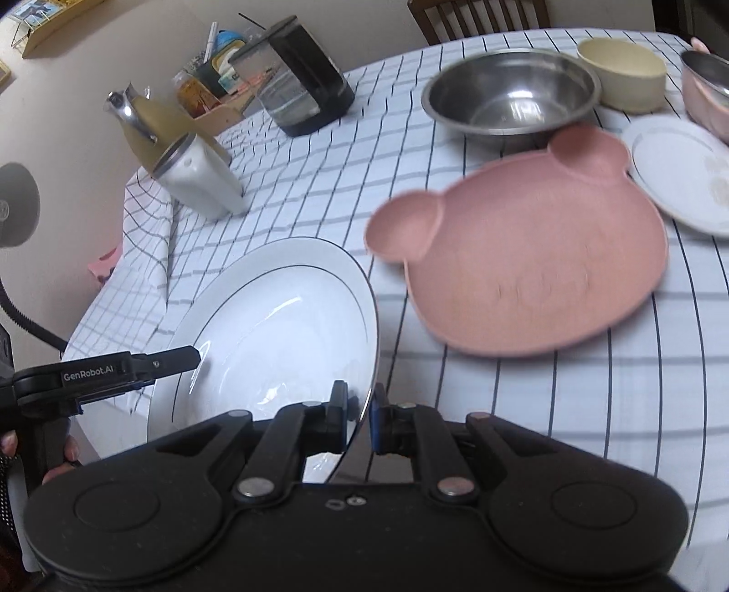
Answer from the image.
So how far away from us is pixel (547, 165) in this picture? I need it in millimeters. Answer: 225
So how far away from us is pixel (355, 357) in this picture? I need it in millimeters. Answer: 159
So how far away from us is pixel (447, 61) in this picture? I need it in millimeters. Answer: 410
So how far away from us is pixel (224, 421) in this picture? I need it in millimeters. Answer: 84
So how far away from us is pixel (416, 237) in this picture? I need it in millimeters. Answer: 266
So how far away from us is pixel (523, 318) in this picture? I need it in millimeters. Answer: 207
